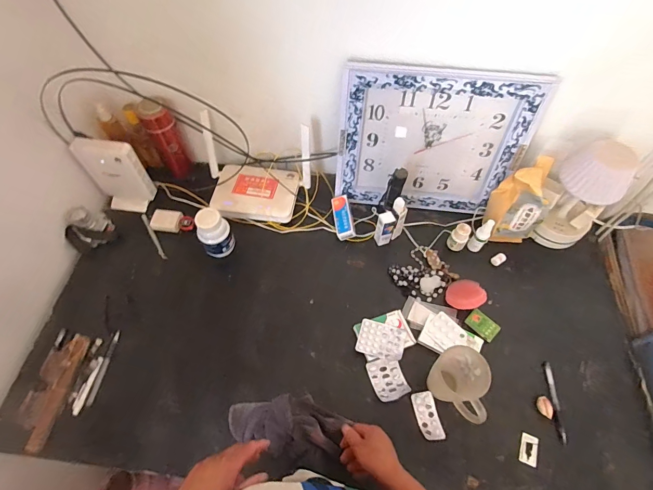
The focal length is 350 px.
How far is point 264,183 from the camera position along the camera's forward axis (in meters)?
0.834

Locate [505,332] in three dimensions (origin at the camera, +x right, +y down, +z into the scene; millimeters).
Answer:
(358, 175, 706)

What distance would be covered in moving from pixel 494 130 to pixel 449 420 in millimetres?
562

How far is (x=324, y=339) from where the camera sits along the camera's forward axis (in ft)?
2.273

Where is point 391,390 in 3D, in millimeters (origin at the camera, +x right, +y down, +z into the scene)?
(118, 264, 641)

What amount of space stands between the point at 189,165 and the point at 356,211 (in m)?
0.447

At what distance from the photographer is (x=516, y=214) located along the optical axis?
0.747 meters

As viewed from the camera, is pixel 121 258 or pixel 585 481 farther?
pixel 121 258

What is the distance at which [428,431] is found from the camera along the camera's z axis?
61.5cm

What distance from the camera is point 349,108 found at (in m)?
0.697

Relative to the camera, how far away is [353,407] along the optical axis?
0.637 meters

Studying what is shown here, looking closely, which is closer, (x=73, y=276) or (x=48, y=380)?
(x=48, y=380)

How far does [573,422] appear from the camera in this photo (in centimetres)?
62.1

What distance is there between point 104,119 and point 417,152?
699 mm

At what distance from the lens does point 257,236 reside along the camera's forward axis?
0.813 meters

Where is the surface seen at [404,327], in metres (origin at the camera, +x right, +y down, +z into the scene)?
(0.152, 0.162, 0.689)

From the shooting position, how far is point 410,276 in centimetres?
75.5

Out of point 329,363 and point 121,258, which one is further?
point 121,258

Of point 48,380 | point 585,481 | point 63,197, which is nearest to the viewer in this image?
point 585,481

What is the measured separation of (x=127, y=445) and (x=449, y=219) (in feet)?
2.636

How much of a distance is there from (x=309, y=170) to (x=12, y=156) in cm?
56.3

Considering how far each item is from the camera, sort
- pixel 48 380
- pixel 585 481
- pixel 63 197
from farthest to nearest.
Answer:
pixel 63 197
pixel 48 380
pixel 585 481

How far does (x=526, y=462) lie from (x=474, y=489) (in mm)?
106
